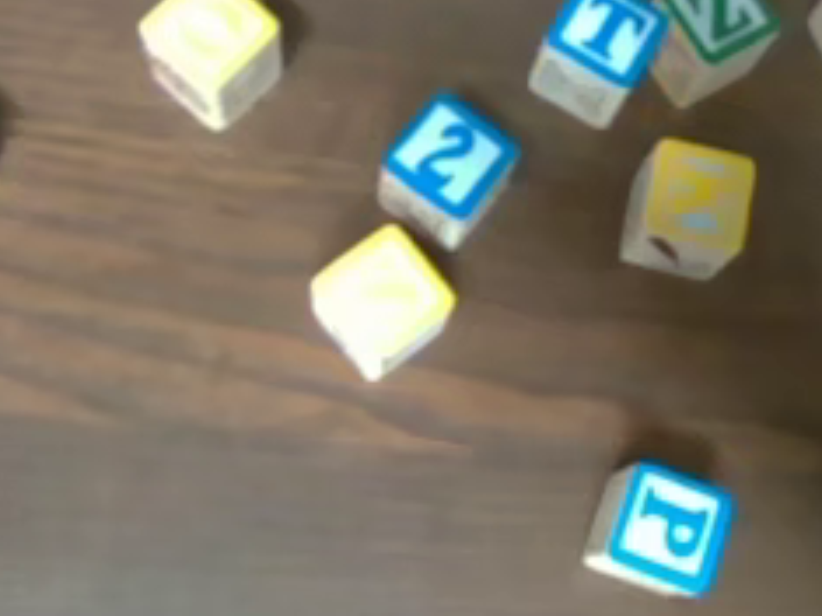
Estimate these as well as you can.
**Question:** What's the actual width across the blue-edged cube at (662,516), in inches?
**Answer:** 1.4 inches

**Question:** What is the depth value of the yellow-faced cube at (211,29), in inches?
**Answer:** 12.9 inches

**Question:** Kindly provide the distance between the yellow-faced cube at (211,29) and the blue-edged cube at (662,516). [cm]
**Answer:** 19.0 centimetres

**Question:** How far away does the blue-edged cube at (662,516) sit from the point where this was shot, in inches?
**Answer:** 12.5 inches

